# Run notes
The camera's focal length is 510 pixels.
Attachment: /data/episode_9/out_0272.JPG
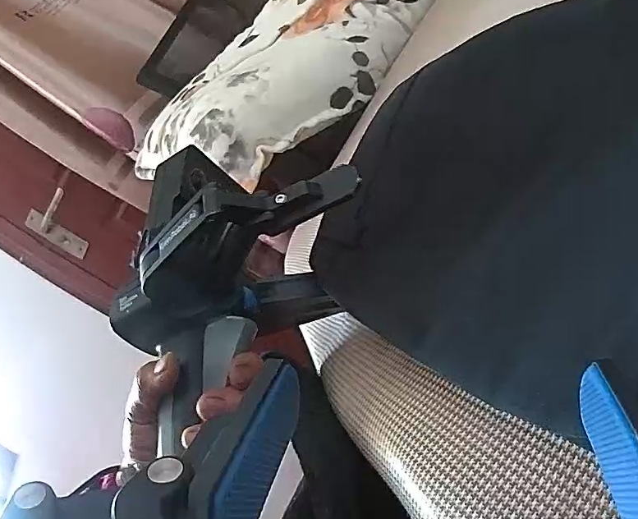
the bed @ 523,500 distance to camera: 5.3 in
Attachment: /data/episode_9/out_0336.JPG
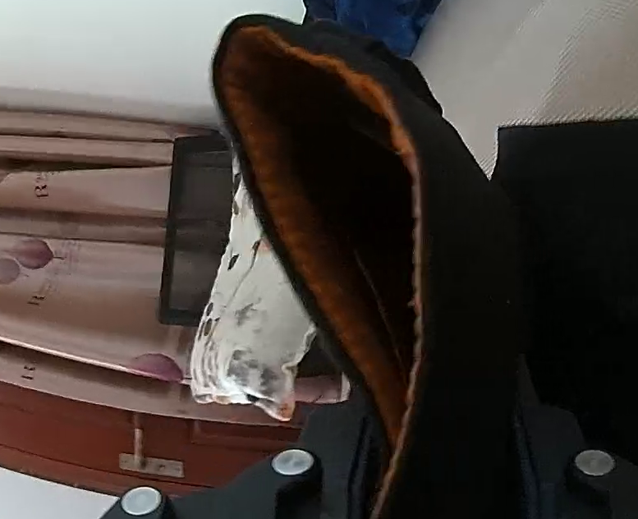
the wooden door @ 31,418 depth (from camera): 47.4 in
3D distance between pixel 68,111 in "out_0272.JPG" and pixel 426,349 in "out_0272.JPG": 40.5 in
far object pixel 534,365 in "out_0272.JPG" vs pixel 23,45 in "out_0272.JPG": Pixel 23,45 in "out_0272.JPG"
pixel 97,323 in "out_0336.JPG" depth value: 47.3 in
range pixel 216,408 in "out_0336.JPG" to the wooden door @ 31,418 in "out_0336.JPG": 22.2 in
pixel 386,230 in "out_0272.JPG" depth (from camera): 10.7 in
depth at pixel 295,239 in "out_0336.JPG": 3.9 in
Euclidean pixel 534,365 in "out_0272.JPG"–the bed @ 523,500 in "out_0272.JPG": 1.8 in
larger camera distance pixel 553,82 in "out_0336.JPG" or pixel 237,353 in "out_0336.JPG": Pixel 237,353 in "out_0336.JPG"
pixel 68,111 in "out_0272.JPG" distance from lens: 38.2 in
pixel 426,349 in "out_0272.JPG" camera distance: 8.2 in
